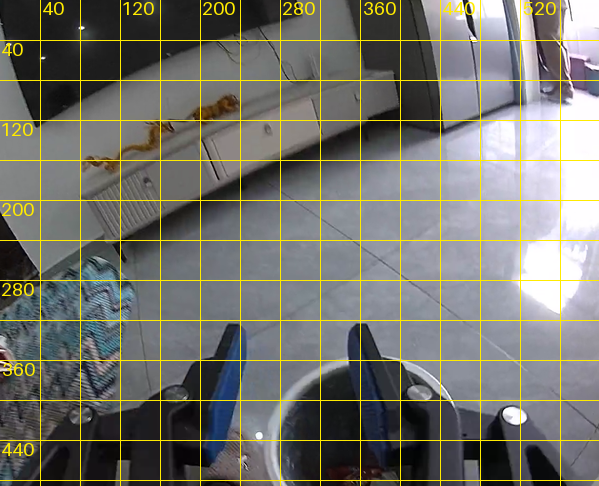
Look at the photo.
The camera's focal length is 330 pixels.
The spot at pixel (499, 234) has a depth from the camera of 0.93 m.
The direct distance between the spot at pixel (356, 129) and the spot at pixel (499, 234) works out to 1.36 m.
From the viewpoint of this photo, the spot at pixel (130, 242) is 1.62 m away.
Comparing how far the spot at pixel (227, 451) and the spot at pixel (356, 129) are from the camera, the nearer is the spot at pixel (227, 451).
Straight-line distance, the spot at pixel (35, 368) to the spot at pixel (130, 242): 1.46 m.
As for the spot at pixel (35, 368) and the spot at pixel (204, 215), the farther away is the spot at pixel (204, 215).
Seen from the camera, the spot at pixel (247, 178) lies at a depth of 1.83 m.
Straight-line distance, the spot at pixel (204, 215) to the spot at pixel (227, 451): 1.24 m.
